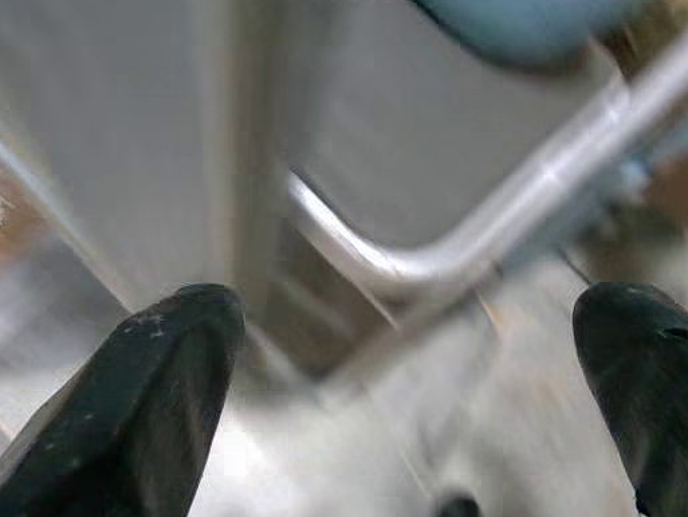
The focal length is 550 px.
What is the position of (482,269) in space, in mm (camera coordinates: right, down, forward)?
(109, 9, 425)

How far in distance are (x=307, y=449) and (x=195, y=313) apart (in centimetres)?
67.1

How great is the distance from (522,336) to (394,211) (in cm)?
50.0

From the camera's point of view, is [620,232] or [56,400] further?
[620,232]

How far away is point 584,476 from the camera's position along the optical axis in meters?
0.76

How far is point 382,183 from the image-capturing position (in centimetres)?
42.1

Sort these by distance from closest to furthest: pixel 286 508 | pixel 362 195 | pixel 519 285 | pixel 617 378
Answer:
1. pixel 617 378
2. pixel 362 195
3. pixel 286 508
4. pixel 519 285

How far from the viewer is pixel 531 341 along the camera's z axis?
2.709 feet

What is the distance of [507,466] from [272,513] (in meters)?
0.33

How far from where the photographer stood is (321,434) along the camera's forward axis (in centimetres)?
71.8

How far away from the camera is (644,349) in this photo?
7.6cm

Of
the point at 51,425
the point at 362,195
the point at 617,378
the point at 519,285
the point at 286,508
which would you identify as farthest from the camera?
the point at 519,285

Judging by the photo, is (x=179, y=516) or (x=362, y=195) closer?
(x=179, y=516)

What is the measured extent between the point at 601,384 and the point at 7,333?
771mm

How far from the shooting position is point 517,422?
772 mm

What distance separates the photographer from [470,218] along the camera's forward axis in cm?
42.7

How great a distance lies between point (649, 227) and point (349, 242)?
2.495 feet

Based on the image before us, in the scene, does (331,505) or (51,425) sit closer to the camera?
(51,425)

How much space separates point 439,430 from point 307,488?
19.6 cm

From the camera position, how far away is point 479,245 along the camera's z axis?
423 mm

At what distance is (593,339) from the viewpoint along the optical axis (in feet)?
0.31

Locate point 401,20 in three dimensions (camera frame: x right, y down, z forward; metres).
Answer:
(0.051, -0.207, 0.481)

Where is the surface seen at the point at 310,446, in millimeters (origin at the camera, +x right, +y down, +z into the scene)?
(-44, 247, 710)
